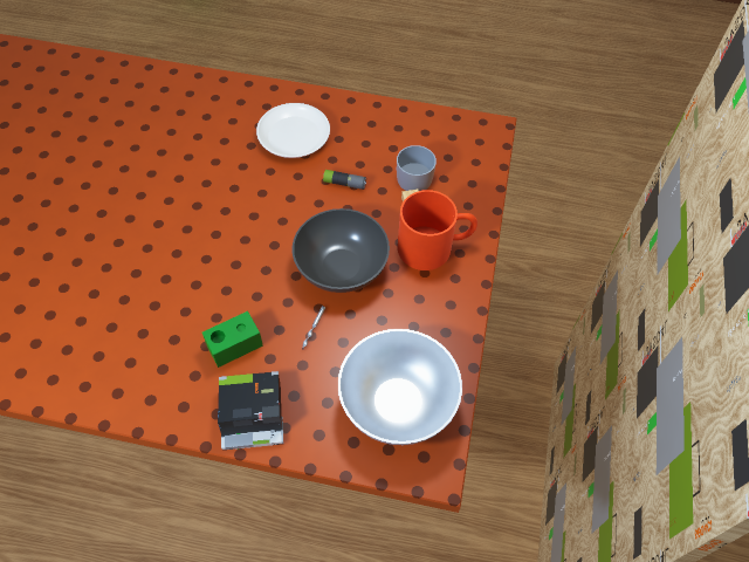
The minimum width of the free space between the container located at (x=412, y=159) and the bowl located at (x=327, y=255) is 10.9 centimetres.
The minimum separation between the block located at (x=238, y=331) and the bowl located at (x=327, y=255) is 9.6 centimetres.
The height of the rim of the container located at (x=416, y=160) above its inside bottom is 4.0 centimetres.
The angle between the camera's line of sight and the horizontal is 58 deg.
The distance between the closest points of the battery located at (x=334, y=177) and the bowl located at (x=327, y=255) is 8.5 centimetres.
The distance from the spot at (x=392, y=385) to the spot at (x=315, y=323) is 14.9 centimetres.
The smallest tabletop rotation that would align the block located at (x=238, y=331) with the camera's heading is 58 deg.
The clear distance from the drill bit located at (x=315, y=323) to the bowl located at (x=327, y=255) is 2.5 centimetres.
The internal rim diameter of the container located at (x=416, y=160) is 6.1 centimetres.
